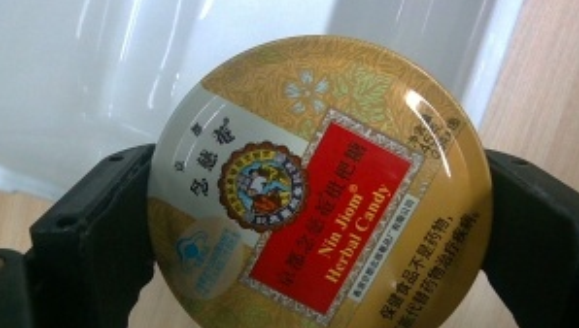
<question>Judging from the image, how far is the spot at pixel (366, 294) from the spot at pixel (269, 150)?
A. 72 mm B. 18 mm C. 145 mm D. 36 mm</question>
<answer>D</answer>
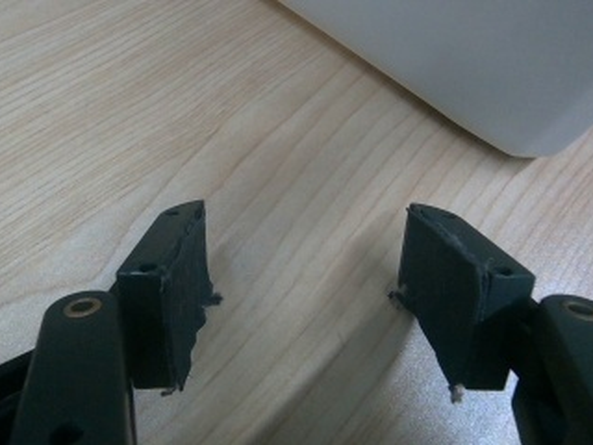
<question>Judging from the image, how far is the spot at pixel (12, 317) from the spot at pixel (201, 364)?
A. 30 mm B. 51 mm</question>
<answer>B</answer>
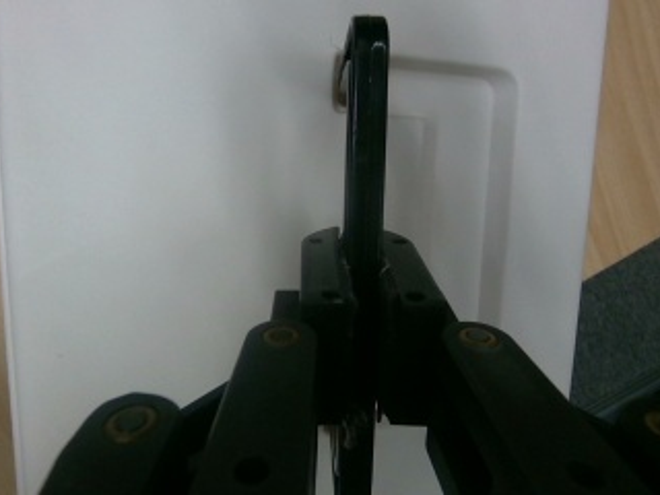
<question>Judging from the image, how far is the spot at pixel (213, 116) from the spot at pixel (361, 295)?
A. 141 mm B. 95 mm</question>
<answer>A</answer>
